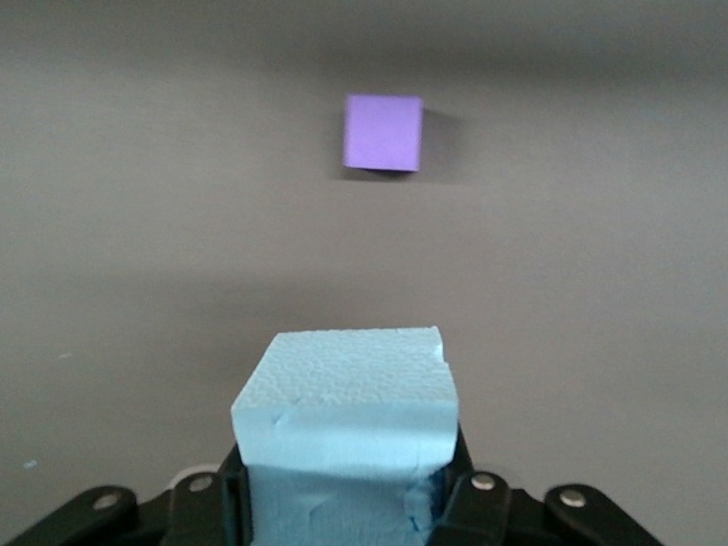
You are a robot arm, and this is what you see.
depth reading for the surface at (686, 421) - 48.3 cm
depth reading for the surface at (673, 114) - 42.8 cm
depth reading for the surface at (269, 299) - 50.5 cm
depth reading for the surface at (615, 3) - 41.6 cm
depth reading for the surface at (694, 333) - 46.4 cm
